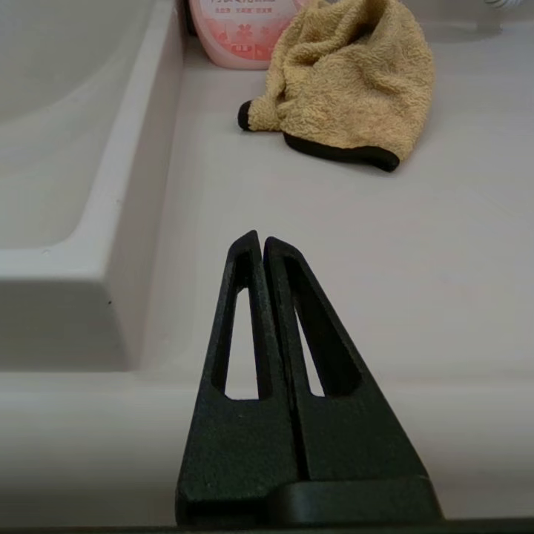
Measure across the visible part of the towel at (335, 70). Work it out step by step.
Physical size ≈ 12.1 cm
Edge pixels: (275, 47), (429, 106)
Size in the image = √((429 - 275)² + (106 - 47)²) = 165 px
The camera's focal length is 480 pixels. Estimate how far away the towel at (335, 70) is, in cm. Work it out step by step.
Distance from the camera = focal length · physical size / size in the image = 480 · 12.1 / 165 = 35.2 cm
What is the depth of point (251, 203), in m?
0.28
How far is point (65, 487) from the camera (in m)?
0.18
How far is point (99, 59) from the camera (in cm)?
40.5
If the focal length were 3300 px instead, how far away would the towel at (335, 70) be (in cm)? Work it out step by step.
Distance from the camera = focal length · physical size / size in the image = 3300 · 12.1 / 165 = 242.0 cm
